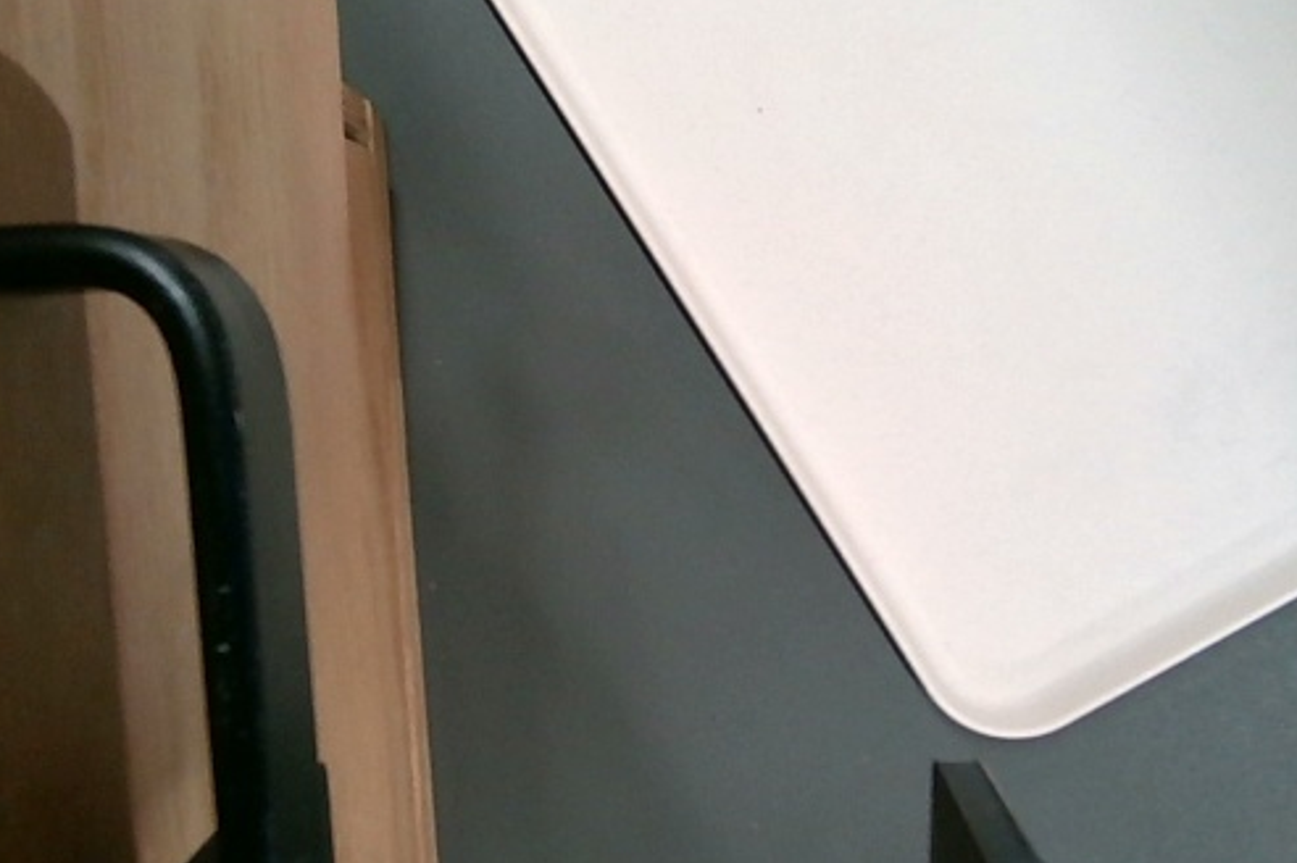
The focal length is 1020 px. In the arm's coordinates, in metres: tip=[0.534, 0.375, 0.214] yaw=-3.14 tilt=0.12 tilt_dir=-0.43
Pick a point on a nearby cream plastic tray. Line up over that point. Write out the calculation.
Nearby cream plastic tray: at (1016, 248)
Going straight down, the gripper lands at: (731, 526)
Gap right in the image ≈ 0.102 m
Gap up in the image ≈ 0.100 m
Image right, in the arm's axes = (cos(yaw), sin(yaw)) = (cos(-3.14), sin(-3.14)) = (-1.000, -0.002)
Image up, in the arm's axes = (-sin(yaw), cos(yaw)) = (0.002, -1.000)
Move = gap right * image right + gap up * image up = 0.102 * (-1.000, -0.002) + 0.100 * (0.002, -1.000) = (-0.102, -0.100) m
Target = tip + move = (0.534, 0.375) + (-0.102, -0.100) = (0.432, 0.275) m
Length of the move = sqrt((-0.102)^2 + (-0.100)^2) = 0.143 m
Lined up to begin with (within 0.02 m)? 0.143 >= 0.02, so no
